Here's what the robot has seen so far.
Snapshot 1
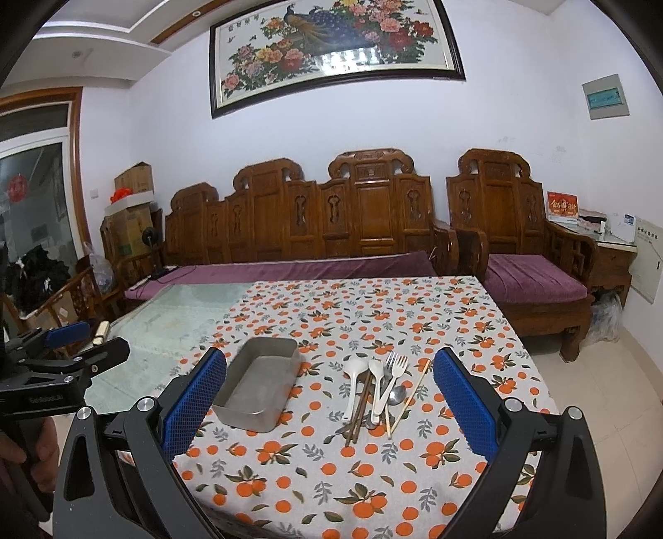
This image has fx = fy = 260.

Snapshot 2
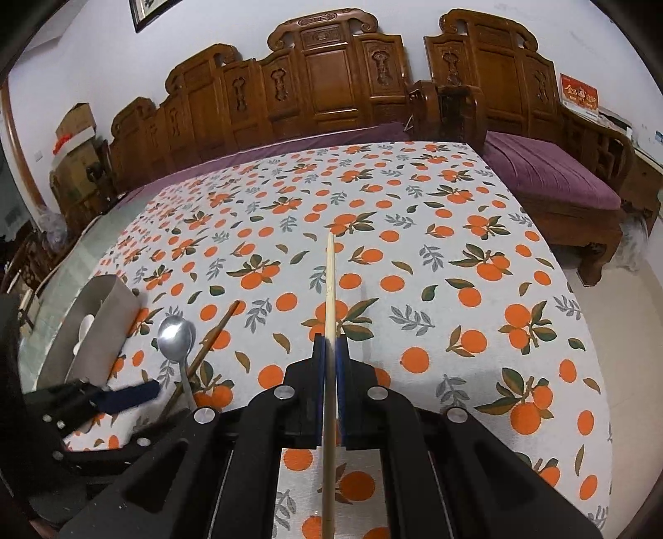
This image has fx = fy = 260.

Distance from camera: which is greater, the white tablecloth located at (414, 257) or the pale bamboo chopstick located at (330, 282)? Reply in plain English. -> The white tablecloth is more distant.
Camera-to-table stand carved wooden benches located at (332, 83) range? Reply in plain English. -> 90.4 centimetres or so.
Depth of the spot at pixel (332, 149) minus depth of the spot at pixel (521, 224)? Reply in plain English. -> I'd say 26.3 centimetres.
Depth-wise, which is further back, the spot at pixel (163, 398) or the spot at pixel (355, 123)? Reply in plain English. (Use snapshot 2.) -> The spot at pixel (355, 123), I'd say.
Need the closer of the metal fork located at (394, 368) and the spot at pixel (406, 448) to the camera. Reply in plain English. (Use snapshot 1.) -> The spot at pixel (406, 448) is closer.
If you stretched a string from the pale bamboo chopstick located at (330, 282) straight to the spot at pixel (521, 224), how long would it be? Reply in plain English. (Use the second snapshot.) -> Roughly 26.7 centimetres.
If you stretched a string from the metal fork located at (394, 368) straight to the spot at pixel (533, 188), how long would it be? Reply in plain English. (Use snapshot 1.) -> About 156.0 centimetres apart.
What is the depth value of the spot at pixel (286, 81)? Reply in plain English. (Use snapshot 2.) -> Roughly 92.9 centimetres from the viewpoint.
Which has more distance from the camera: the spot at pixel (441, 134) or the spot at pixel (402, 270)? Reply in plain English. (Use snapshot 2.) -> The spot at pixel (441, 134) is further.
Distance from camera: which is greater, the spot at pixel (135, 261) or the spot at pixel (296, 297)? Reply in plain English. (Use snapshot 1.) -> The spot at pixel (135, 261), by depth.
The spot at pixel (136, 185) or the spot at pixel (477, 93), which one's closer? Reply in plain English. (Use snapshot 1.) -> The spot at pixel (477, 93) sits closer.
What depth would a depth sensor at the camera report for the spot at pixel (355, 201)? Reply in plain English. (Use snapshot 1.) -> 149.5 centimetres, roughly.
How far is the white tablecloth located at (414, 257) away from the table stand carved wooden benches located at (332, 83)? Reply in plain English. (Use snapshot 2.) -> Close to 109.0 centimetres.
